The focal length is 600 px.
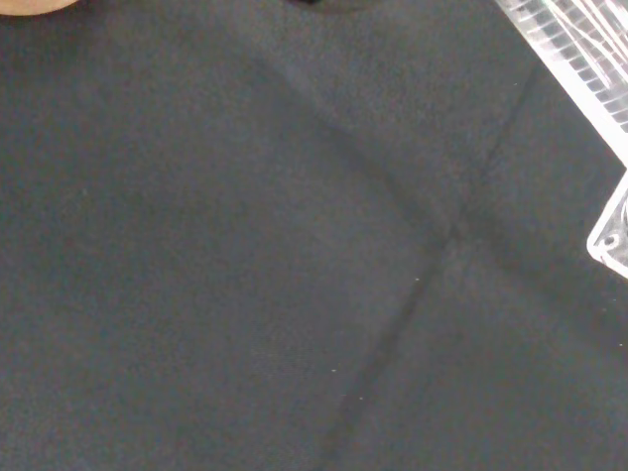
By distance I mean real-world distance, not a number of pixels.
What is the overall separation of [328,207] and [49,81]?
120 mm

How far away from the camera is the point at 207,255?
238 mm

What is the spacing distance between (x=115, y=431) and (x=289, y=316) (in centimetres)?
7.7

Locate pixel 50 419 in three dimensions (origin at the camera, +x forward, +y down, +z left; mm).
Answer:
(204, 61, 88)

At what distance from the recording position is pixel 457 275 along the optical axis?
0.29 meters

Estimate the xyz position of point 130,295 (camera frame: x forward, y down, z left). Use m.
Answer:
(0.222, 0.022, 0.067)

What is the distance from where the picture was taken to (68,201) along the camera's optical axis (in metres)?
0.22

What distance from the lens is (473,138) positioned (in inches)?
12.27

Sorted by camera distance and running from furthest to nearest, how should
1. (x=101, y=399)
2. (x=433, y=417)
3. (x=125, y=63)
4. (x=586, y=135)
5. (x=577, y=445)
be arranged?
(x=586, y=135)
(x=577, y=445)
(x=433, y=417)
(x=125, y=63)
(x=101, y=399)

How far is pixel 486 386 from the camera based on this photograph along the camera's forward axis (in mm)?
285

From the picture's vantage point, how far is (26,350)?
0.671ft

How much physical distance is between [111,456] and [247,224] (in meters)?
0.10

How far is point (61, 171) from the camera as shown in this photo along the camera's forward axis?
0.22 meters

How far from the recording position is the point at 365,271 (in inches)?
10.56

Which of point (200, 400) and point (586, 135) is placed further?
point (586, 135)

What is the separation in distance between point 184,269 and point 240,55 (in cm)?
9.7

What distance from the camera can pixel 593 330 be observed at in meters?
0.32

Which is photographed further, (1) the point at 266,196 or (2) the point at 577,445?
(2) the point at 577,445

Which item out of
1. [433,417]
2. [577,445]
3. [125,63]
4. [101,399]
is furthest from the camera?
[577,445]

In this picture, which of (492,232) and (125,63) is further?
(492,232)

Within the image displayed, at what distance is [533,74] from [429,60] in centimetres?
7.1

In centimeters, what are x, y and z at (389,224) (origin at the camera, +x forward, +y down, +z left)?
(27.8, -0.5, -3.5)

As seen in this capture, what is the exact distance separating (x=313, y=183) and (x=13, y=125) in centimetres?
11.7
